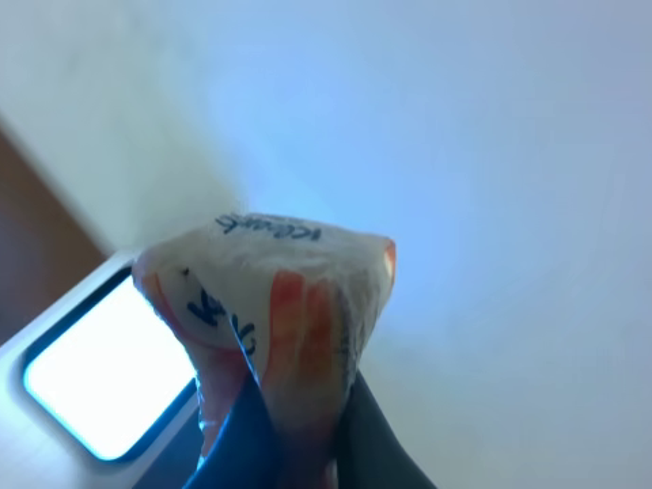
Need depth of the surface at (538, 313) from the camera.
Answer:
Approx. 22.2 cm
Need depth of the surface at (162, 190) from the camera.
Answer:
Approx. 26.5 cm
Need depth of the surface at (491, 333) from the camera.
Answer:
Approx. 23.4 cm
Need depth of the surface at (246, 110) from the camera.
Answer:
Approx. 22.2 cm
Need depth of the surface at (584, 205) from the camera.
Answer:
Approx. 19.4 cm
